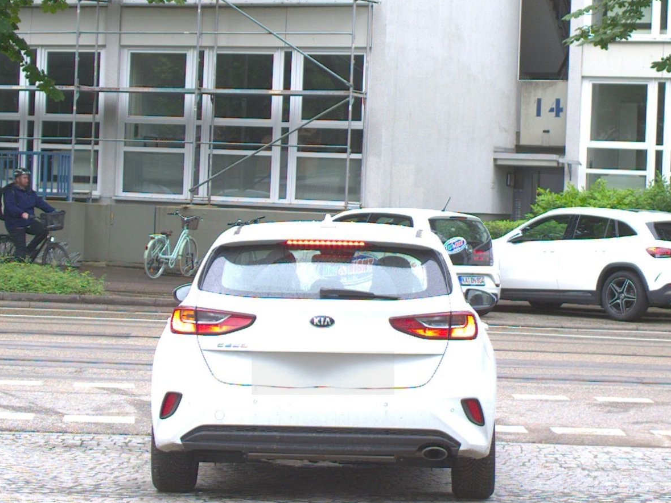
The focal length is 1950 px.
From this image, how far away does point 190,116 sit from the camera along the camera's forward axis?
3713cm

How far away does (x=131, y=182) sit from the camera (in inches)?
1481

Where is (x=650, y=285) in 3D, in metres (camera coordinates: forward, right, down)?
(27.61, 4.45, 0.48)

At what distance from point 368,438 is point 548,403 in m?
6.25

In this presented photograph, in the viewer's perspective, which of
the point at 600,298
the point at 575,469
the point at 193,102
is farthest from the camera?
the point at 193,102

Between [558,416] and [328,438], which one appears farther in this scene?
[558,416]

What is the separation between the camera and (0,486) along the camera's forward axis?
10.4 metres

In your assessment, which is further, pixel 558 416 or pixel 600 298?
pixel 600 298

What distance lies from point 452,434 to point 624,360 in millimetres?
10515

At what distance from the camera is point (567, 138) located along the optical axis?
1666 inches

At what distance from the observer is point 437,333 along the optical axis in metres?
9.49

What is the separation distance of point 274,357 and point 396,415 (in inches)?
26.3

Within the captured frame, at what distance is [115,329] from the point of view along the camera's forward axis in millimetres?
20916

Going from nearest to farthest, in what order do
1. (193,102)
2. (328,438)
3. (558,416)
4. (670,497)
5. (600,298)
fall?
(328,438), (670,497), (558,416), (600,298), (193,102)

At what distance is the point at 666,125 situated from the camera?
1599 inches

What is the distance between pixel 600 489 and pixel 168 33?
26788 millimetres

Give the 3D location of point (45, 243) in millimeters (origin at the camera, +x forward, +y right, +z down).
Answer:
(30107, -4483, -118)

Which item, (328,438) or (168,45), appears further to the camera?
(168,45)

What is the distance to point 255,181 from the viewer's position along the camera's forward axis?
37.0 meters

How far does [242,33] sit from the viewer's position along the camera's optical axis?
1441 inches

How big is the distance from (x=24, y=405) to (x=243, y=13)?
22761 mm

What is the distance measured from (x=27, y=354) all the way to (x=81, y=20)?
831 inches

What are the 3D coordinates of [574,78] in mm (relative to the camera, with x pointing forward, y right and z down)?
(49364, 6053, -4361)
